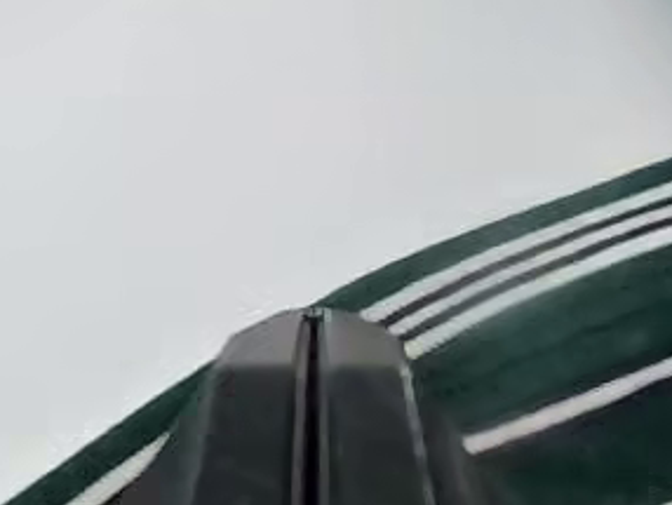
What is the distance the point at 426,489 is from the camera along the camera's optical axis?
0.198 ft

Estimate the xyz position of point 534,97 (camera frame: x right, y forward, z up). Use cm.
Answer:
(3.2, 11.7, 2.5)

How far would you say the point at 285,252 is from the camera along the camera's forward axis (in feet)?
0.34

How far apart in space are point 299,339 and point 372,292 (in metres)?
0.02

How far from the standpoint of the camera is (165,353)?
0.09m

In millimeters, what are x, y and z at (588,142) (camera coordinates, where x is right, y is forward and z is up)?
(37, 108, 16)

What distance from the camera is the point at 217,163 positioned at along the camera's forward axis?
0.11 metres

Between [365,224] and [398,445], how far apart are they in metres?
0.05

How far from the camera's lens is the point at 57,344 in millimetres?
96

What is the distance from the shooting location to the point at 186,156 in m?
0.11

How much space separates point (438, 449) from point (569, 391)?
0.089ft

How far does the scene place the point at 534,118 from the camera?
0.11m

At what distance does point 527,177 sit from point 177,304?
0.05 m

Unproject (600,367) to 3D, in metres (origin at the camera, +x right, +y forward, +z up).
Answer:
(0.032, 0.089, -0.014)

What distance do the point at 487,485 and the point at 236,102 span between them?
74 mm

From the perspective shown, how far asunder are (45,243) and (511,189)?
0.229 feet

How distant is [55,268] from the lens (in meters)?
0.10

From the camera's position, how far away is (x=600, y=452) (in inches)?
3.36
